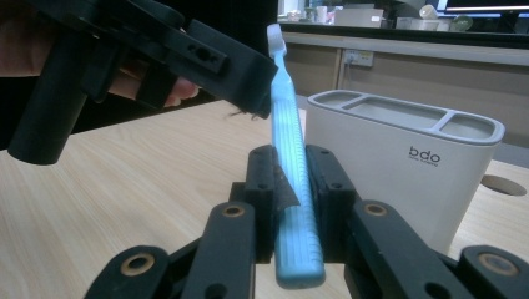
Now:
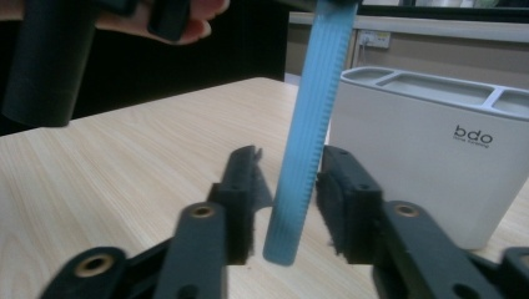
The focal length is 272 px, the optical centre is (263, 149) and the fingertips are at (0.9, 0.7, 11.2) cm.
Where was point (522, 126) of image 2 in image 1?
[463, 148]
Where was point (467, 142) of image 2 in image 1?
[420, 161]
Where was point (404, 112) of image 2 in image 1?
[366, 134]
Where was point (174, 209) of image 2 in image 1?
[155, 226]
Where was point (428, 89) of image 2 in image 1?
[392, 111]
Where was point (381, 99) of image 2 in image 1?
[346, 121]
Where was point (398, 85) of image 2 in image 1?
[366, 107]
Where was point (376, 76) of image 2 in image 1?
[346, 99]
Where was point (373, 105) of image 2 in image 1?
[340, 127]
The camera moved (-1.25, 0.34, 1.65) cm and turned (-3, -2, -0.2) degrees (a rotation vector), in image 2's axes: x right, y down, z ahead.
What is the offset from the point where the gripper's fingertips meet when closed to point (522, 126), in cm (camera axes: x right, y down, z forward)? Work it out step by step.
Match in image 1: (463, 148)
Lens distortion: small
Corrected for the turn = (463, 148) rotated by (3, 2, 0.2) degrees = (478, 134)
Parallax in x = 478 − 522 = -44 px
Pixels from centre = 478 − 263 = 215 px
Depth = (focal length × move right − pixels from centre × move ahead) / parallax = (272 × (-1.25) − 215 × 1.65) / (-44) = (-340 − 354.75) / (-44) = -694.75 / (-44) = 15.8 cm
Right of the camera = (x − centre x) × depth / focal length = (522 − 263) × 15.8 / 272 = 15.0 cm
Down from the camera = (y − centre y) × depth / focal length = (126 − 149) × 15.8 / 272 = -1.3 cm
Offset = (right, down, depth) − fingertips = (15.0, -1.3, 15.8) − (0.9, 0.7, 11.2) = (14.1, -2.0, 4.6) cm
If I closed now, would that point be between the fingertips? no
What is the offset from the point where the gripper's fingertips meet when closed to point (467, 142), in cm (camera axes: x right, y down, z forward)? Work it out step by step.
Match in image 1: (420, 161)
Lens distortion: small
Corrected for the turn = (420, 161) rotated by (3, 2, 0.2) degrees = (433, 147)
Parallax in x = 433 − 467 = -34 px
Pixels from centre = 433 − 263 = 170 px
Depth = (focal length × move right − pixels from centre × move ahead) / parallax = (272 × (-1.25) − 170 × 1.65) / (-34) = (-340 − 280.5) / (-34) = -620.5 / (-34) = 18.2 cm
Right of the camera = (x − centre x) × depth / focal length = (467 − 263) × 18.2 / 272 = 13.6 cm
Down from the camera = (y − centre y) × depth / focal length = (142 − 149) × 18.2 / 272 = -0.5 cm
Offset = (right, down, depth) − fingertips = (13.6, -0.5, 18.2) − (0.9, 0.7, 11.2) = (12.7, -1.2, 7.0) cm
If I closed now, would that point be between the fingertips? no
